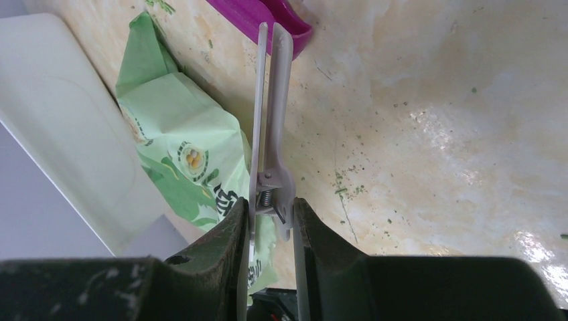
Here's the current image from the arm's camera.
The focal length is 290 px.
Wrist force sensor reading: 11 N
**how far the point at (466, 234) from the point located at (277, 100)
Tell me briefly.**
Straight line: 13.5 cm.

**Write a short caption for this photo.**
A gripper holds a pair of metal tongs above a speckled stone-like surface.

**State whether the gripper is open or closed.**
The gripper is closed around the metal tongs.

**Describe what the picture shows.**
Seen from above, dark gripper fingers hold silver tongs over a mottled beige surface, with a crumpled pale green patterned item, a white object and part of something magenta nearby.

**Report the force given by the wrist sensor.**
11 N

